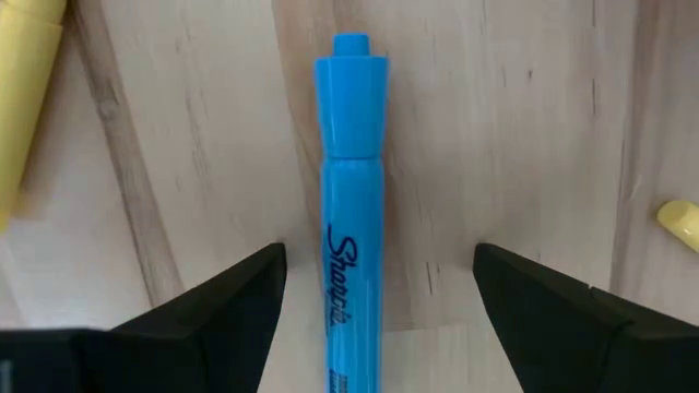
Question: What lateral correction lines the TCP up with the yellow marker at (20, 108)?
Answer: Left 9.7 centimetres.

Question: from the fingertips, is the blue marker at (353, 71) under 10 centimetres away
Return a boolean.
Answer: True

